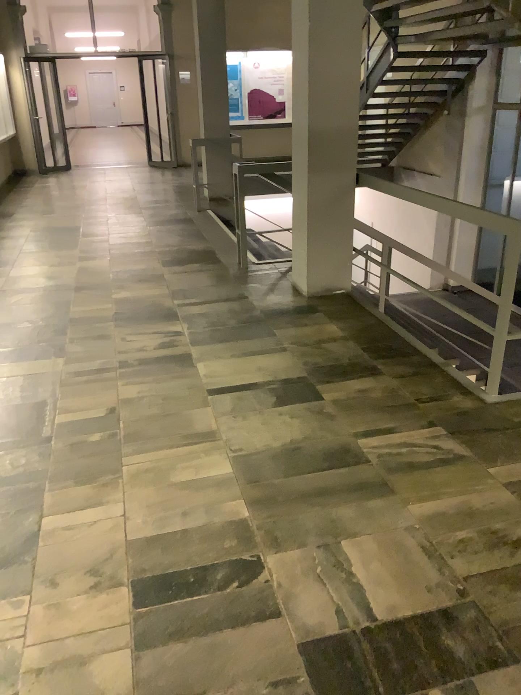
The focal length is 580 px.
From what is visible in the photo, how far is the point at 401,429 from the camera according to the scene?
2.70 metres

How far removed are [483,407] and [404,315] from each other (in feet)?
3.45

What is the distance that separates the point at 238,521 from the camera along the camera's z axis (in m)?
2.13

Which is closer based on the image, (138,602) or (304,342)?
(138,602)

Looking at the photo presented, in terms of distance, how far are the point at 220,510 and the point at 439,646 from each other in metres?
0.89

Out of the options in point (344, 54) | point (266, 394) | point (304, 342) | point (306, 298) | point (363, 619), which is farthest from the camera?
point (306, 298)

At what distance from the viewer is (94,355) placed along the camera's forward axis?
3523mm

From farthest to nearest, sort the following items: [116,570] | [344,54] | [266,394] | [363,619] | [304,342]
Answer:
[344,54] > [304,342] > [266,394] > [116,570] > [363,619]

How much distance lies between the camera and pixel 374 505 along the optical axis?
2.20 m

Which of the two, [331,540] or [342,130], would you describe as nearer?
[331,540]

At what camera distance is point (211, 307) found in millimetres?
4285

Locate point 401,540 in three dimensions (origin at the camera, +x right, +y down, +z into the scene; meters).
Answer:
(0.50, 0.70, 2.02)

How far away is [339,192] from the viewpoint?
4.25m

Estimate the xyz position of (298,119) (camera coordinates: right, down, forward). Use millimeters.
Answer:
(272, -1529, 4012)

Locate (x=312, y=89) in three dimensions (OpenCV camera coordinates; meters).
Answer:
(0.35, -1.68, 3.89)

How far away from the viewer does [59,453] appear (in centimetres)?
258

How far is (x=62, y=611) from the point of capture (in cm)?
178

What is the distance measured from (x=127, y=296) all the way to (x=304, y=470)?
259 centimetres

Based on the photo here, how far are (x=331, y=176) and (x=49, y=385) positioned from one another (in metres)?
2.42

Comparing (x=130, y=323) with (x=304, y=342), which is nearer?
(x=304, y=342)

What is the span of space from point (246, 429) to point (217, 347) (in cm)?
97

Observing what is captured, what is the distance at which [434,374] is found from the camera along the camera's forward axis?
125 inches

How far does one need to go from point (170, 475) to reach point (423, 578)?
107 centimetres
